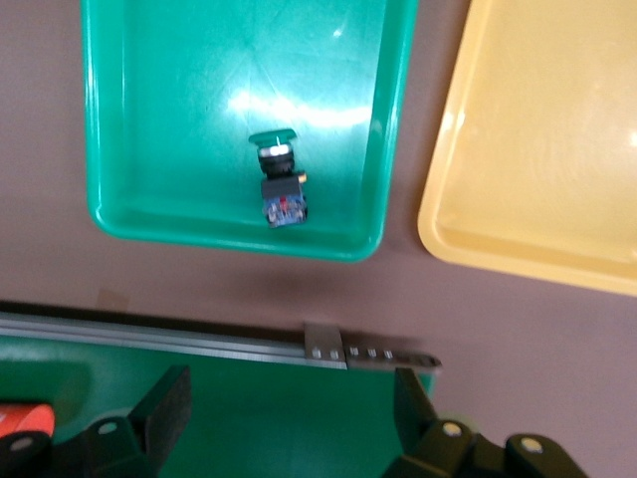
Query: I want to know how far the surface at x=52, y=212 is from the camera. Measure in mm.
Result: Estimated at 348 millimeters.
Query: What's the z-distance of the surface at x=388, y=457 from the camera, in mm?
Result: Its depth is about 338 millimeters.
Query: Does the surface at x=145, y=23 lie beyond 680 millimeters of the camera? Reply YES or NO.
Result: NO
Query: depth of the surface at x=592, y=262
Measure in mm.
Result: The camera is 360 millimeters from the surface at x=592, y=262.
